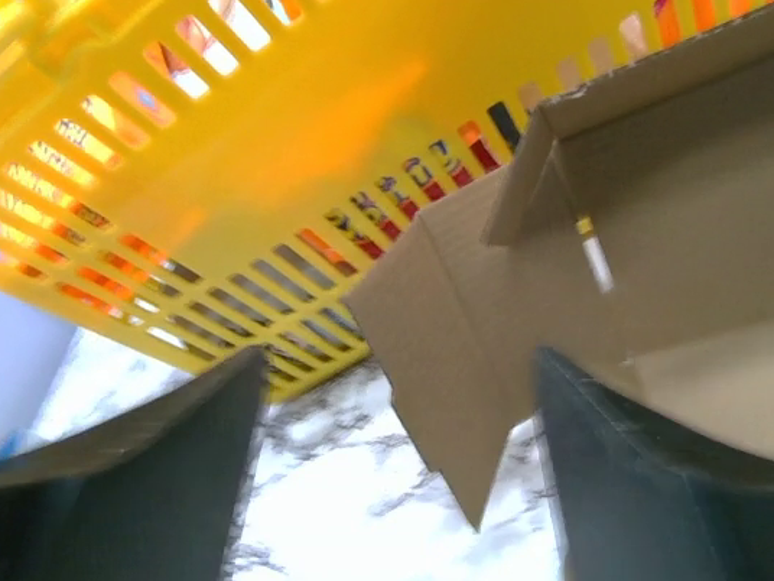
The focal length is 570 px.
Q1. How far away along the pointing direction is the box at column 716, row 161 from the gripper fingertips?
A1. 0.072 m

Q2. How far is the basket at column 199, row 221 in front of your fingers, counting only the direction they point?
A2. 0.107 m

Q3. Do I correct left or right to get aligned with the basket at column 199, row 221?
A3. left

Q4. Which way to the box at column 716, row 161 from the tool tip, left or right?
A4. right

